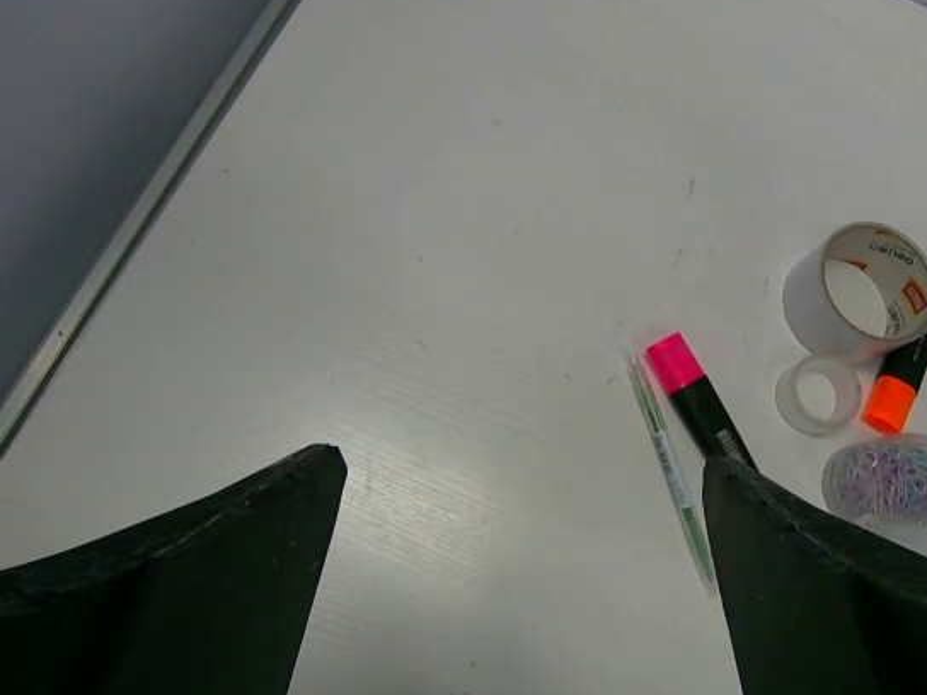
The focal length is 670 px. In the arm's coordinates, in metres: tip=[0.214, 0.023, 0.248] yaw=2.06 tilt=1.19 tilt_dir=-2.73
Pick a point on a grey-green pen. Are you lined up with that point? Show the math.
Grey-green pen: pixel (641, 385)
Spot straight below the gripper: (452, 545)
Error right in the image: about 0.111 m
Error up in the image: about 0.100 m
Image right, in the arm's axes = (cos(yaw), sin(yaw)) = (cos(2.06), sin(2.06)) = (-0.470, 0.883)
Image up, in the arm's axes = (-sin(yaw), cos(yaw)) = (-0.883, -0.470)
Move = error right * image right + error up * image up = 0.111 * (-0.470, 0.883) + 0.100 * (-0.883, -0.470) = (-0.140, 0.051) m
Target = tip + move = (0.214, 0.023) + (-0.140, 0.051) = (0.074, 0.074) m
Length of the move = sqrt((-0.140)^2 + 0.051^2) = 0.149 m
Lined up (within 0.02 m)? 0.149 >= 0.02, so no
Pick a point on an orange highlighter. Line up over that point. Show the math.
Orange highlighter: pixel (903, 368)
Spot straight below the gripper: (452, 545)
Error right in the image: about 0.289 m
Error up in the image: about 0.118 m
Image right, in the arm's axes = (cos(yaw), sin(yaw)) = (cos(2.06), sin(2.06)) = (-0.470, 0.883)
Image up, in the arm's axes = (-sin(yaw), cos(yaw)) = (-0.883, -0.470)
Move = error right * image right + error up * image up = 0.289 * (-0.470, 0.883) + 0.118 * (-0.883, -0.470) = (-0.240, 0.200) m
Target = tip + move = (0.214, 0.023) + (-0.240, 0.200) = (-0.026, 0.223) m
Length of the move = sqrt((-0.240)^2 + 0.200^2) = 0.312 m
Lined up before moving (within 0.02 m)? 0.312 >= 0.02, so no
